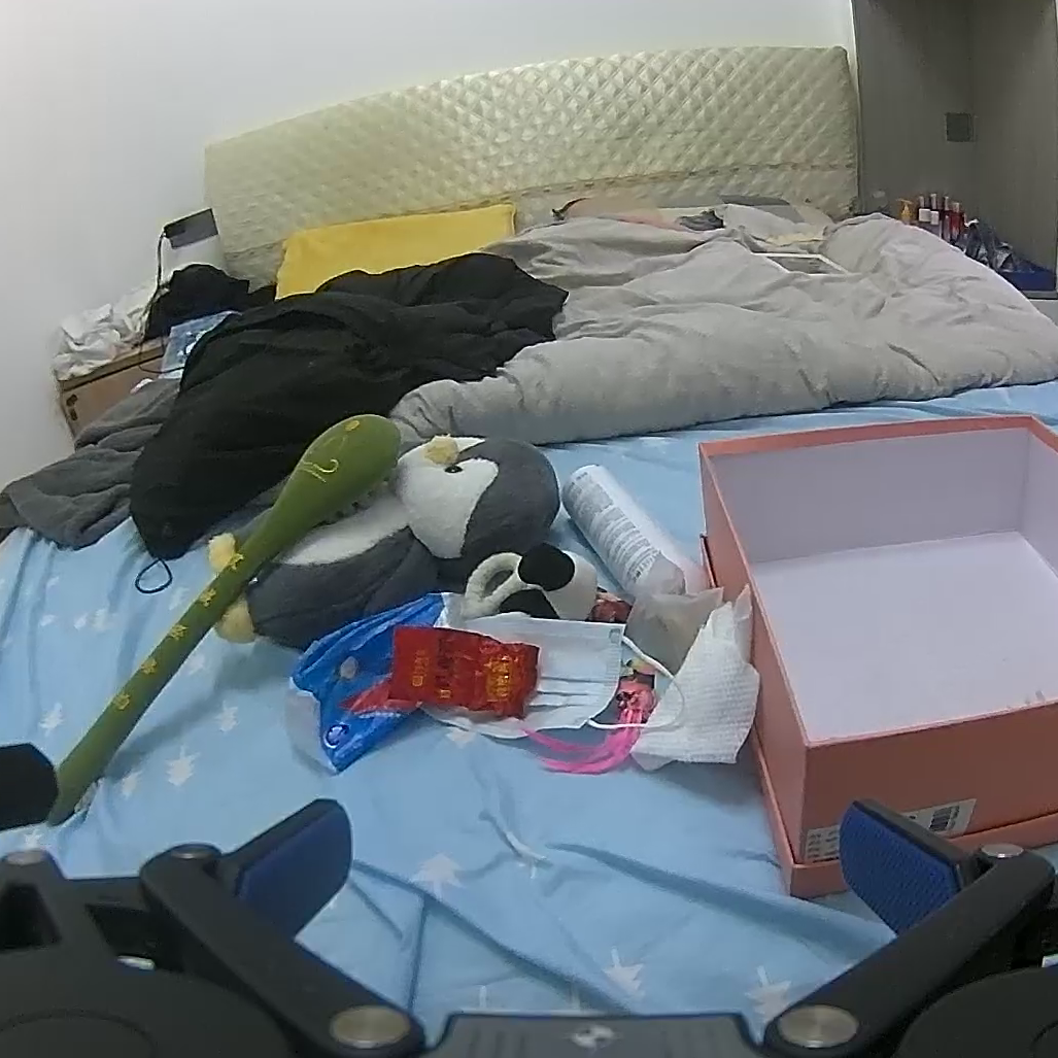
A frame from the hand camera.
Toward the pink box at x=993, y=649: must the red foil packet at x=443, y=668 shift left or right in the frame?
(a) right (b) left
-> (a) right
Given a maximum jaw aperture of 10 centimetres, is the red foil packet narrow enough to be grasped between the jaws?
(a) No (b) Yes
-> (b) Yes
